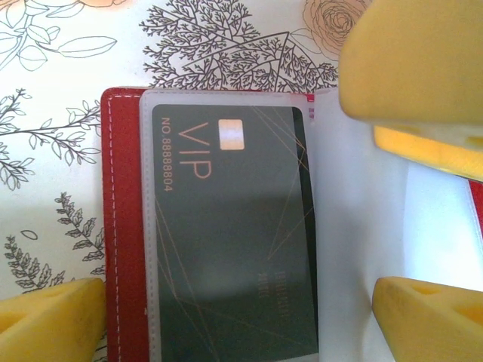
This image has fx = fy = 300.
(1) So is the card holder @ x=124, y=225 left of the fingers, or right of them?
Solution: left
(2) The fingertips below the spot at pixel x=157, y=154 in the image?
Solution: yes
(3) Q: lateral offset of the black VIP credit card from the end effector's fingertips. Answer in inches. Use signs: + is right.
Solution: -0.3
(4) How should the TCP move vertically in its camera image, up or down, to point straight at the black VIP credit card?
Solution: up
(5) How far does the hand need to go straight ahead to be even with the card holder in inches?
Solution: 0.3
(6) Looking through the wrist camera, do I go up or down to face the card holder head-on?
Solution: up
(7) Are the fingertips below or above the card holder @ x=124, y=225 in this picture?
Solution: below
